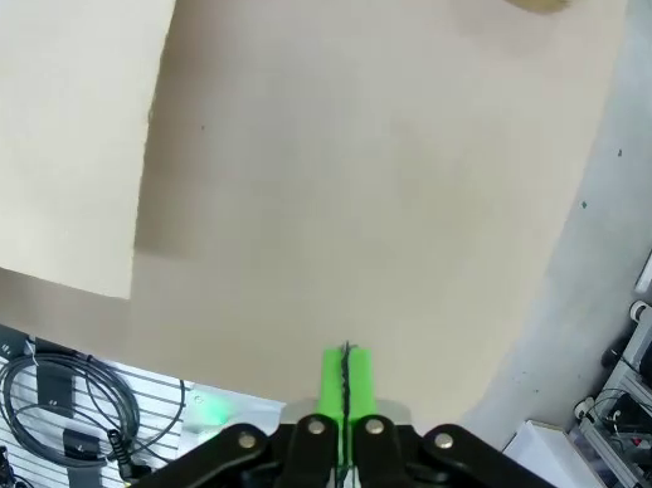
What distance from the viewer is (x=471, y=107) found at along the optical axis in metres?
0.35

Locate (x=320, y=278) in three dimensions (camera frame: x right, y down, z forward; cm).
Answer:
(-0.5, 2.9, 38.4)

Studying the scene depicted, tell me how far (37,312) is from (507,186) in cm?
45.2

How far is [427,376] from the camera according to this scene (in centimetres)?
42.8

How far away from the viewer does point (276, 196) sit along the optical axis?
14.09 inches

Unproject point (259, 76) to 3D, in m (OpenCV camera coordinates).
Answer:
(-0.050, -0.129, 0.326)

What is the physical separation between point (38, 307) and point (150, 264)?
0.430ft

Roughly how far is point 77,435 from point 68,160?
1.777ft

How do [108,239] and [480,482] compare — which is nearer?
[480,482]

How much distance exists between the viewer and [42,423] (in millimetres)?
572

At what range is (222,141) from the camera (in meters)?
0.34

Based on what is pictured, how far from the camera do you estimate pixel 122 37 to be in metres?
0.21

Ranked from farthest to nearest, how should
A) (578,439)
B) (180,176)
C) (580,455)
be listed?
(578,439)
(580,455)
(180,176)

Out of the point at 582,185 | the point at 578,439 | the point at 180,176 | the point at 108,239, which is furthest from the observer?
the point at 578,439

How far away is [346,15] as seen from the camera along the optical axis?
318 mm

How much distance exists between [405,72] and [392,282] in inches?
7.03

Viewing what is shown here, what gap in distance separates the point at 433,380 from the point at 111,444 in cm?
45.3

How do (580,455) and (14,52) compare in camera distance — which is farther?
(580,455)

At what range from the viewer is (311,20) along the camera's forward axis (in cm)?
31.6

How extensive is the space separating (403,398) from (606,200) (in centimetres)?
136.0

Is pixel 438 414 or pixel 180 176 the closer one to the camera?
pixel 180 176

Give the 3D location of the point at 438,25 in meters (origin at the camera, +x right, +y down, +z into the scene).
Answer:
(0.091, -0.175, 0.326)

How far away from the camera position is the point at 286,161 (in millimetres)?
350
